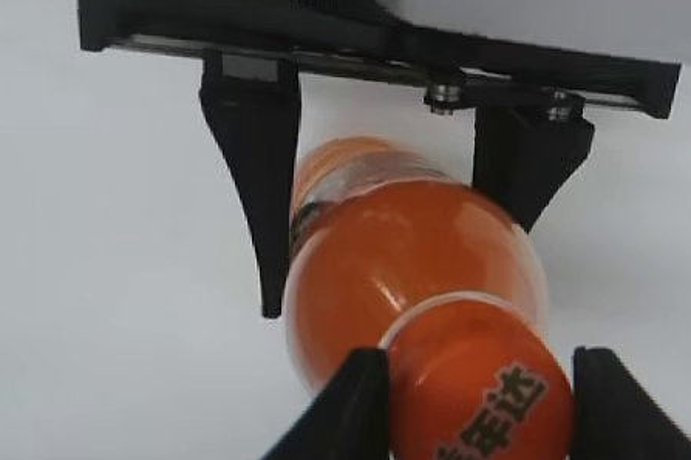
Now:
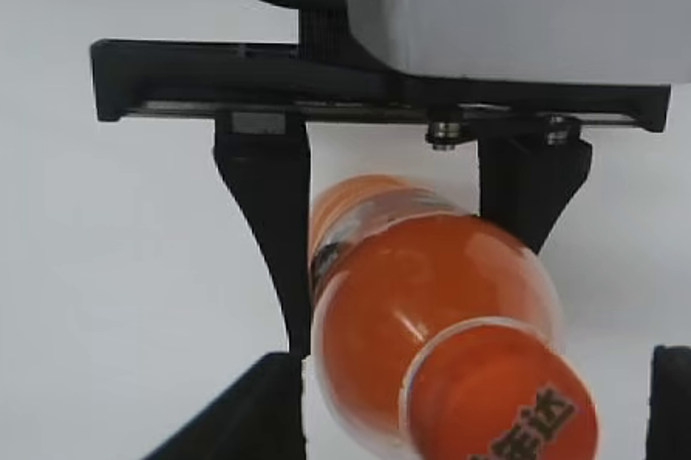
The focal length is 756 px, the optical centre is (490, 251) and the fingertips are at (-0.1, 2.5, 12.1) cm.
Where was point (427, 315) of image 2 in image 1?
[406, 284]
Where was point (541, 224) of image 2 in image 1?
[535, 201]
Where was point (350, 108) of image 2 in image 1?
[346, 63]
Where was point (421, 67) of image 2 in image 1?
[425, 16]
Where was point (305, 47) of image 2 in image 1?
out of view
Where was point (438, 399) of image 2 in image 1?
[408, 374]
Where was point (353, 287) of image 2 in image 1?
[331, 248]
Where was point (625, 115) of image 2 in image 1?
[630, 97]
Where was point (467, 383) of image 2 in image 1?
[440, 359]
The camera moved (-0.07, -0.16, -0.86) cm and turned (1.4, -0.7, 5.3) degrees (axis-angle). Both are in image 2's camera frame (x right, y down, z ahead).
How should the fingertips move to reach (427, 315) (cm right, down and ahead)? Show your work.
In image 1: (406, 284)
Lens distortion: small
With the camera's turn undone = (406, 284) rotated by (-1.4, 0.7, -5.3) degrees = (419, 310)
Parallax in x = 419 - 427 = -8 px, too small to triangulate
Depth ≈ 15.0 cm
Right of the camera = (x - centre x) * depth / focal length = (427 - 490) * 15.0 / 756 = -1.2 cm
Down from the camera = (y - centre y) * depth / focal length = (315 - 251) * 15.0 / 756 = 1.3 cm
From the fingertips = (right, down, depth) - fingertips = (-1.2, 1.3, 15.0) - (-0.1, 2.5, 12.1) = (-1.1, -1.2, 2.9) cm
Between the fingers? no
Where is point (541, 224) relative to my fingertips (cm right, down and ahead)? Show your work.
In image 1: (535, 201)
Lens distortion: small
With the camera's turn undone = (535, 201) rotated by (-1.4, 0.7, -5.3) degrees = (540, 215)
Parallax in y = 215 - 224 = -9 px, too small to triangulate
Depth ≈ 23.8 cm
Right of the camera = (x - centre x) * depth / focal length = (541 - 490) * 23.8 / 756 = 1.6 cm
Down from the camera = (y - centre y) * depth / focal length = (224 - 251) * 23.8 / 756 = -0.8 cm
From the fingertips = (right, down, depth) - fingertips = (1.6, -0.8, 23.8) - (-0.1, 2.5, 12.1) = (1.7, -3.3, 11.7) cm
Between the fingers? no
